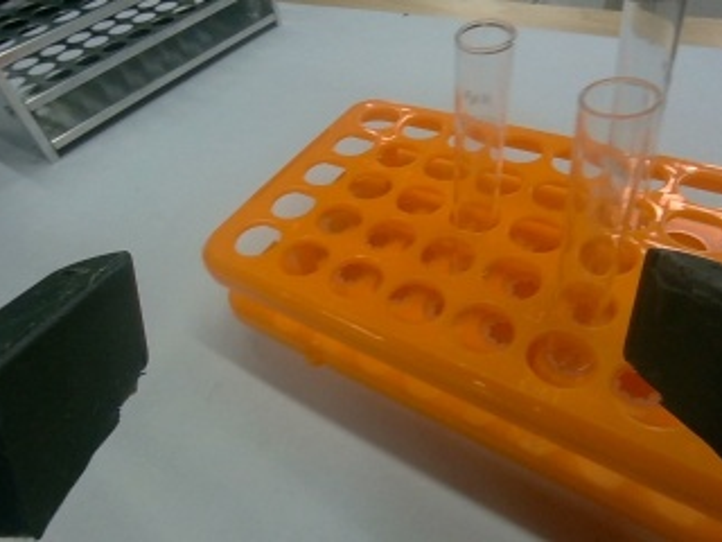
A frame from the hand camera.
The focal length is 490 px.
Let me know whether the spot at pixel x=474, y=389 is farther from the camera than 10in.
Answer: Nope.
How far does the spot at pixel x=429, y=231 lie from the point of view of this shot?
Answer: I'd say 6.9in.
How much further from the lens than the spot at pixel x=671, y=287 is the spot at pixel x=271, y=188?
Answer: Roughly 5.0in farther from the camera.
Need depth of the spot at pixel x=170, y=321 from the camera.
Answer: About 8.9in from the camera.
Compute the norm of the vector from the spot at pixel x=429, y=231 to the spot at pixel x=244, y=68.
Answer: ~11.6in
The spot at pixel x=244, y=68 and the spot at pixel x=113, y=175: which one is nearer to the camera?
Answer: The spot at pixel x=113, y=175 is nearer.
